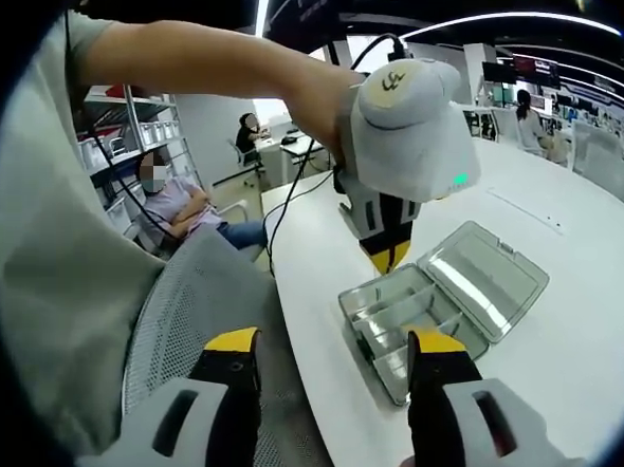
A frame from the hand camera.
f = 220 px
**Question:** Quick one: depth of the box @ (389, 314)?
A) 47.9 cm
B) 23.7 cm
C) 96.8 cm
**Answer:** B

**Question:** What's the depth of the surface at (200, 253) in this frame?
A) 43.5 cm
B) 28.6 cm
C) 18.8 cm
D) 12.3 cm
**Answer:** B

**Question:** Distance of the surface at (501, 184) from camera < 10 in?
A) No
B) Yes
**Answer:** A

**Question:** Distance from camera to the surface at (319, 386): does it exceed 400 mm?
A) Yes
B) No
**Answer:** B

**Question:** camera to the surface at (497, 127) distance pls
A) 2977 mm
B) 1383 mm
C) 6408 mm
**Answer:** B

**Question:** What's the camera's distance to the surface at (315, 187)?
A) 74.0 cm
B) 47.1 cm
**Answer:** A

